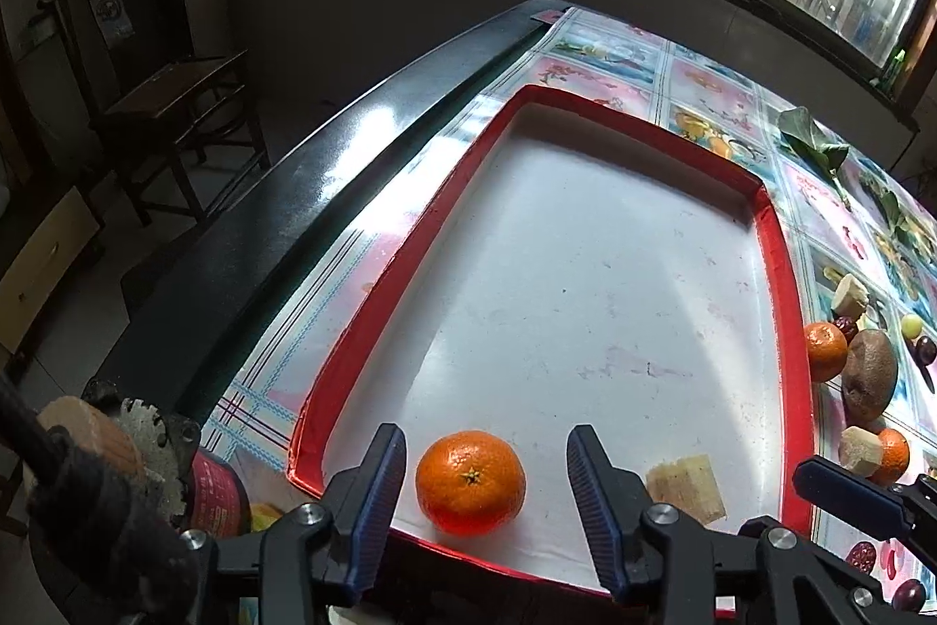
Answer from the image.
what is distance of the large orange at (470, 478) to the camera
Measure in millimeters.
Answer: The large orange at (470, 478) has a depth from the camera of 118 mm.
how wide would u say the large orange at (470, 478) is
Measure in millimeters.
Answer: The large orange at (470, 478) has a width of 34 mm.
